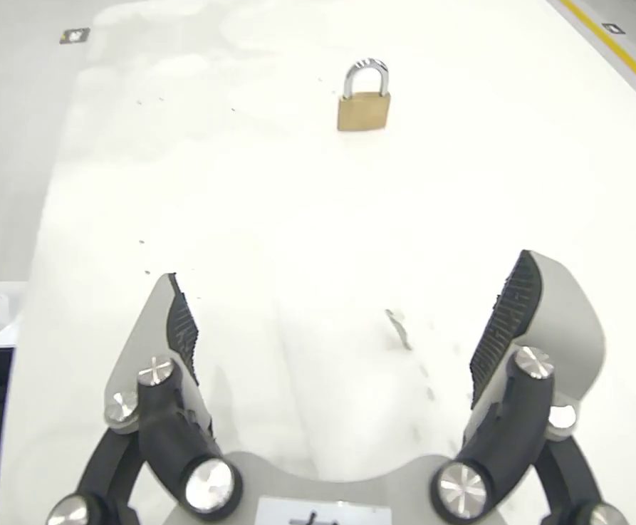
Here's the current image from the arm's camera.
direct distance the surface at (266, 8)–the surface at (253, 223)	13.0 inches.
the surface at (420, 324) to the surface at (534, 65) dist	13.3 inches.
viewer distance to the surface at (420, 324)	8.8 inches.
